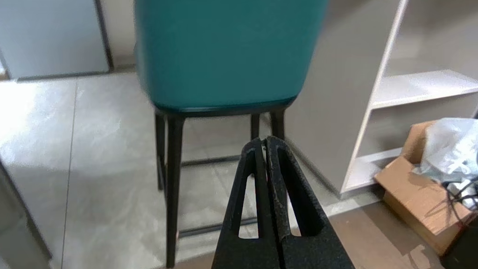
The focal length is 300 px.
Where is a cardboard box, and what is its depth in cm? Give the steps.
Location: (414, 195)
Edges: (403, 147), (445, 250)
Size in pixels = sqrt((445 - 403)^2 + (250 - 147)^2) = 111 px
Actual size ≈ 37.6 cm
Distance = focal length * actual size / size in pixels = 300 * 37.6 / 111 = 101.6 cm
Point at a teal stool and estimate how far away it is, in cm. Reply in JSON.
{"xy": [225, 44], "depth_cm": 54.8}
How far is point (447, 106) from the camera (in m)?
1.23
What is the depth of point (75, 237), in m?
1.01
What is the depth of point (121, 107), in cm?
173.7
